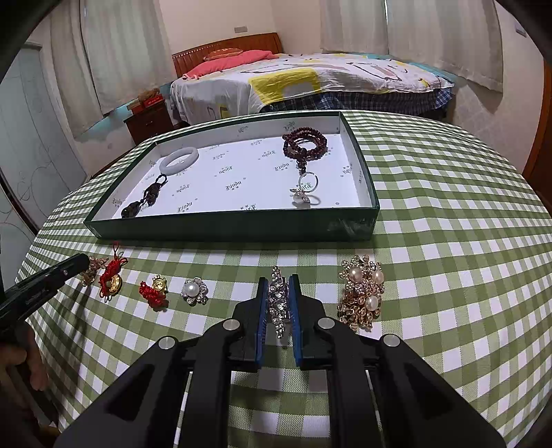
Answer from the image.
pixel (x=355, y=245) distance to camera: 15.2 cm
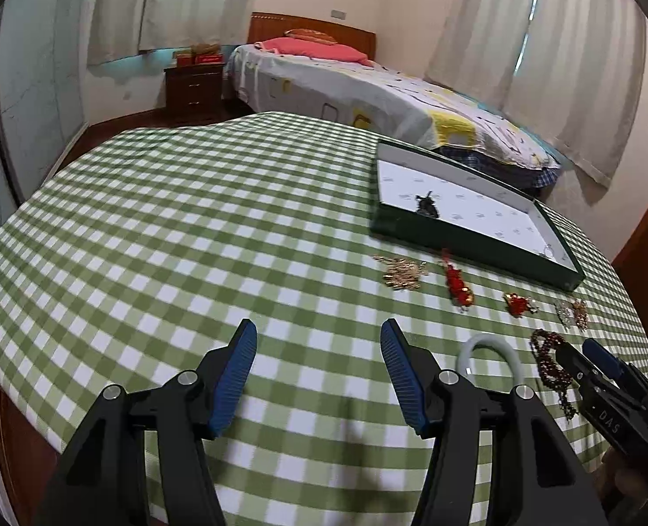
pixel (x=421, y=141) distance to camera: 58.1 cm
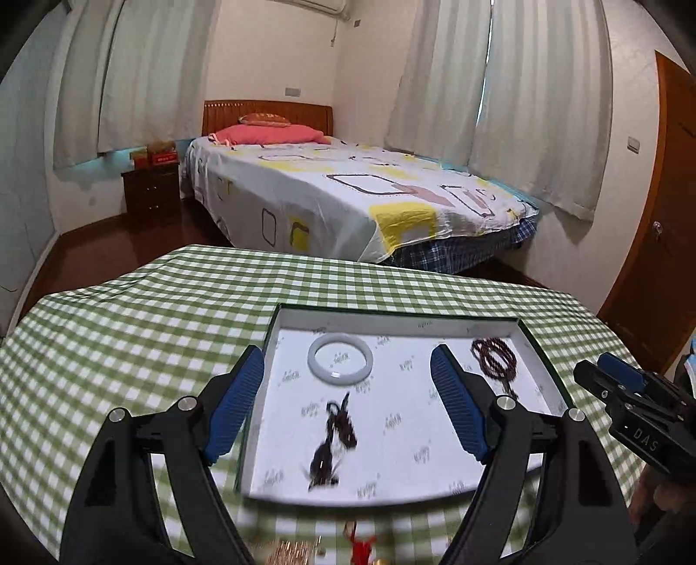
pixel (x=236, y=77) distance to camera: 170.4 cm
